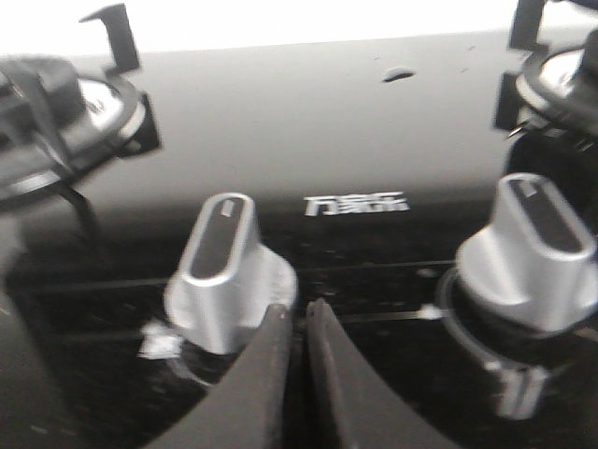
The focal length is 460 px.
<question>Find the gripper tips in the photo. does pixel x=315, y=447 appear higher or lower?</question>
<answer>Lower.</answer>
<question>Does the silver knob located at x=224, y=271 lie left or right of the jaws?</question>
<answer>Left.</answer>
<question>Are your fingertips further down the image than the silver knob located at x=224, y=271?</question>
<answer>Yes.</answer>
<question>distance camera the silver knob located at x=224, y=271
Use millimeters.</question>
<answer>~127 mm.</answer>
